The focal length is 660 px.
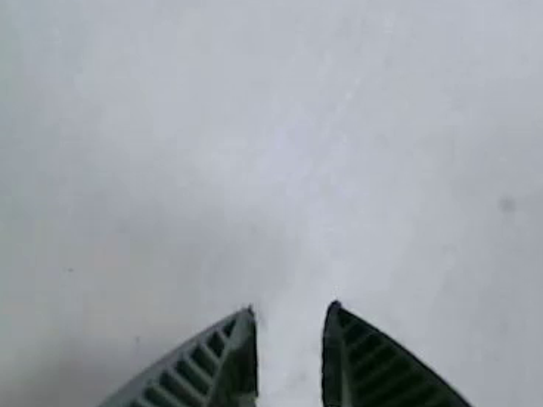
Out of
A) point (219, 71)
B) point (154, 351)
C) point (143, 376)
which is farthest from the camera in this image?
point (219, 71)

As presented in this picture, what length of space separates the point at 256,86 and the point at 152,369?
9.2 cm

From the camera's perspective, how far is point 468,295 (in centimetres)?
16.8

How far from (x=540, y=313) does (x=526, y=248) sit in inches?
0.67

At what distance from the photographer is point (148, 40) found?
0.590ft

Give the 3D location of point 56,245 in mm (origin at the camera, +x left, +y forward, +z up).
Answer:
(50, 158, -10)

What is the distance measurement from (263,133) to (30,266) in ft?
0.21

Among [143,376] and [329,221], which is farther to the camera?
[329,221]

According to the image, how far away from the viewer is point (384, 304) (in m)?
0.17

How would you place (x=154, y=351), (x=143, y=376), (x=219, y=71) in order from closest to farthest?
(x=143, y=376) < (x=154, y=351) < (x=219, y=71)

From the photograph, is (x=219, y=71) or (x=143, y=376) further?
(x=219, y=71)

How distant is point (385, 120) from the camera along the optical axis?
7.15 inches

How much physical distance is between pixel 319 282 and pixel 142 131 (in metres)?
0.06

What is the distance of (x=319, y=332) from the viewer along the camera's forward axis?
0.16m

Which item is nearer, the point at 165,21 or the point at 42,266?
the point at 42,266

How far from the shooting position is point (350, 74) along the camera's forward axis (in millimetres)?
185

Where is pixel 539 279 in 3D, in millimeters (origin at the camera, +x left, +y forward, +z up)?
(-70, 172, -20)

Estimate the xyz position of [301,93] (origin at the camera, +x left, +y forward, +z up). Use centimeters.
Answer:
(-0.8, 18.1, 3.0)

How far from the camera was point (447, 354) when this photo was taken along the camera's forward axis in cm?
16.3

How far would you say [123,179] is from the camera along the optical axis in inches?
6.54

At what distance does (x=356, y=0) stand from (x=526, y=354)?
0.11 meters

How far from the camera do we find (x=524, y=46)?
0.640 ft
